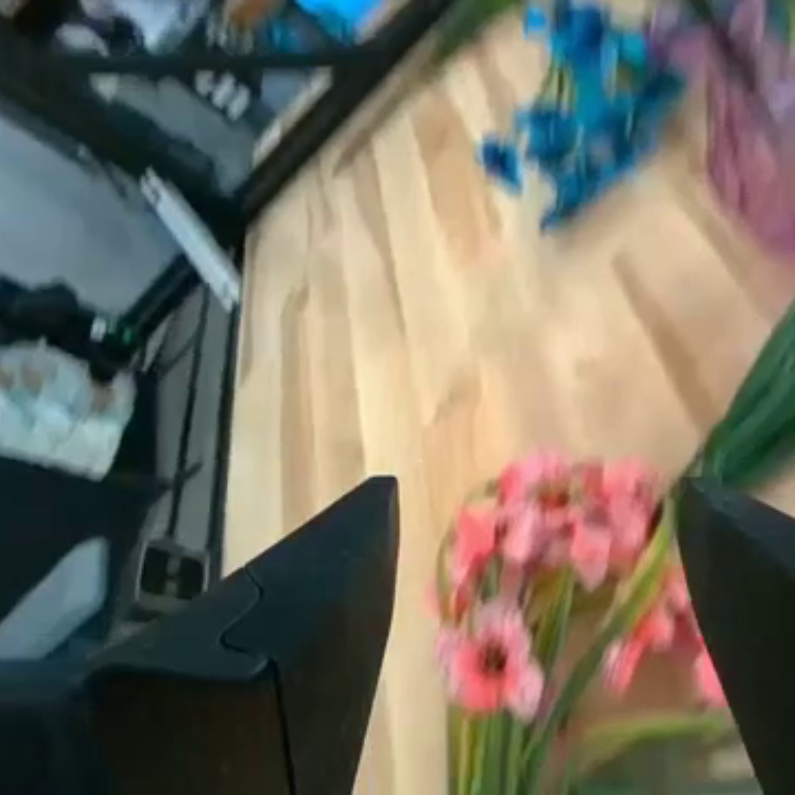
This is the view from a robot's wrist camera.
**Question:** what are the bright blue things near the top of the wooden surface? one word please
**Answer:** flowers

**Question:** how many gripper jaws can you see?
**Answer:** there are two gripper jaws in view.

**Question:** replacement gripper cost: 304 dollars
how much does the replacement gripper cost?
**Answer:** 304 dollars

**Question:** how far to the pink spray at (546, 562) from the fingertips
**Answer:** roughly 13.9 cm

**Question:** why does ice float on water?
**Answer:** ice floats because water expands as it freezes, making it less dense than the liquid.

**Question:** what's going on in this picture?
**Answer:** a gripper with two dark jaws is held over a wooden surface with bunches of pink, blue and purple flowers on it.

